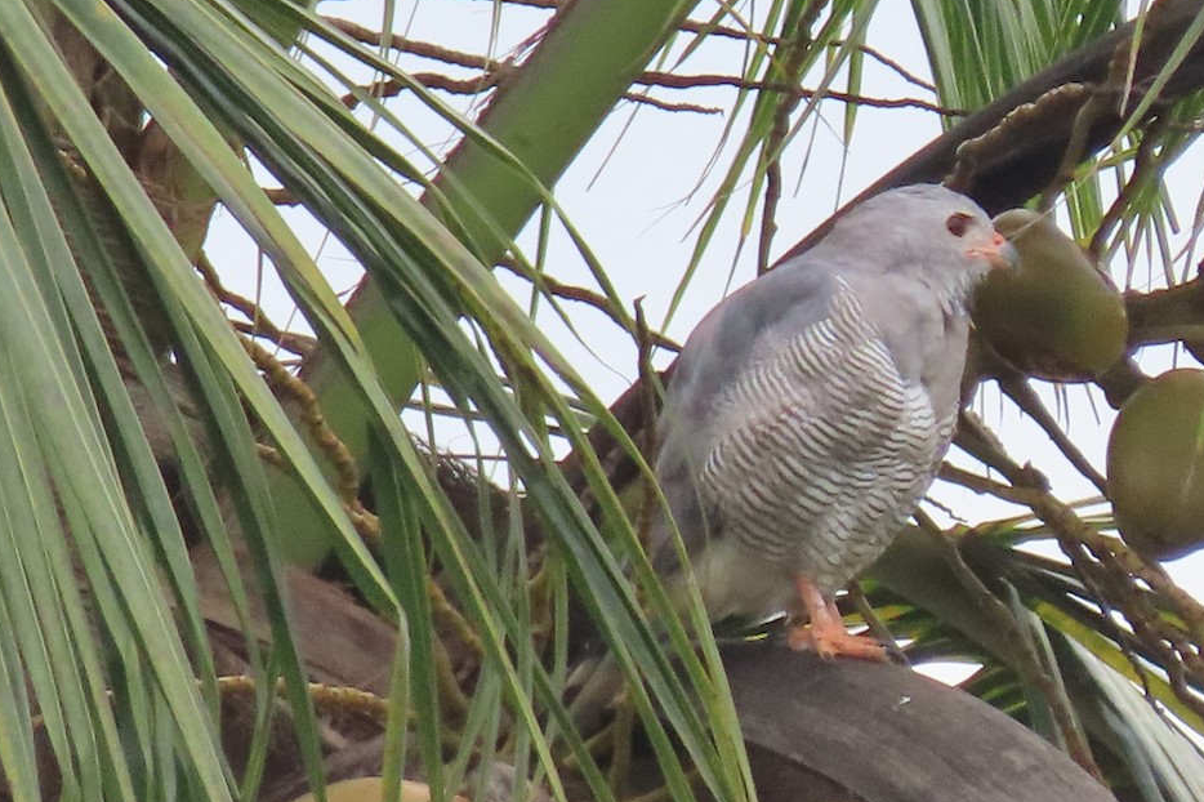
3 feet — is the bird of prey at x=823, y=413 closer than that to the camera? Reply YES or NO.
NO
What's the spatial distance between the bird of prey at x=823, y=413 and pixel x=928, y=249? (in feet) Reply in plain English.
I get 0.4 feet.
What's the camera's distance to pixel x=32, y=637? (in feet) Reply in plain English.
Approximately 2.9 feet.
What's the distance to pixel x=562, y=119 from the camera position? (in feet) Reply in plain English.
4.6 feet.
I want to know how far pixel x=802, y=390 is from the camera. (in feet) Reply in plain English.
Somewhere near 5.2 feet.
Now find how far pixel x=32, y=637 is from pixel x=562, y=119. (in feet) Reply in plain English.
Roughly 1.8 feet in a straight line.
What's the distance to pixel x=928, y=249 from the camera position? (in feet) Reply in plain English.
Maybe 5.1 feet.
